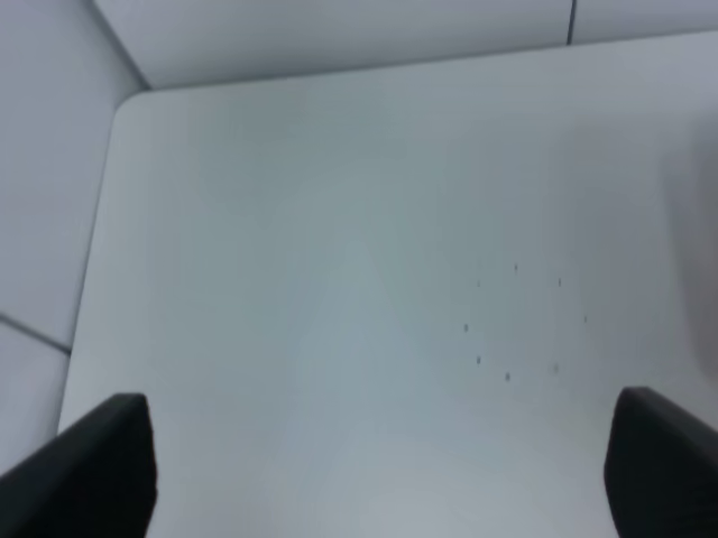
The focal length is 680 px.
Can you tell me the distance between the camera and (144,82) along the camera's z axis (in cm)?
66.5

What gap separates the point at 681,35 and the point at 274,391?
43.3cm

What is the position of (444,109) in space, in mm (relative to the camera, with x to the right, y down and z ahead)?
(74, -131, 578)

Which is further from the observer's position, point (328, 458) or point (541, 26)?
point (541, 26)

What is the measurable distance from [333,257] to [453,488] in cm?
19.3

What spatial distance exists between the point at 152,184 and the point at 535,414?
376mm

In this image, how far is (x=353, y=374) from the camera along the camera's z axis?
0.473 m

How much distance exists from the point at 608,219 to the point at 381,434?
0.223 meters

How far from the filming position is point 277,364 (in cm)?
48.9

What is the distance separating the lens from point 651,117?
529 millimetres

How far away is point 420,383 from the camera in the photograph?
1.509 ft

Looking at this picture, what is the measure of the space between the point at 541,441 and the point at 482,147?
23.9cm

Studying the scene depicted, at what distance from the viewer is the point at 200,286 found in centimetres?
53.6

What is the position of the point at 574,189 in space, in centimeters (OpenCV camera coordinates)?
(16.2, -5.5, 51.1)

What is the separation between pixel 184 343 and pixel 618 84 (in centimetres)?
39.7

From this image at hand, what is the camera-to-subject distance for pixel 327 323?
1.632 feet

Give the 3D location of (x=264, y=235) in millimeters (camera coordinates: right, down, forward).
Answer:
(-75, -23, 549)

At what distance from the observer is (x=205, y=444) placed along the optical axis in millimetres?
470

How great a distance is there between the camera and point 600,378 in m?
0.437

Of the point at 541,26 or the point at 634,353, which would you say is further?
the point at 541,26
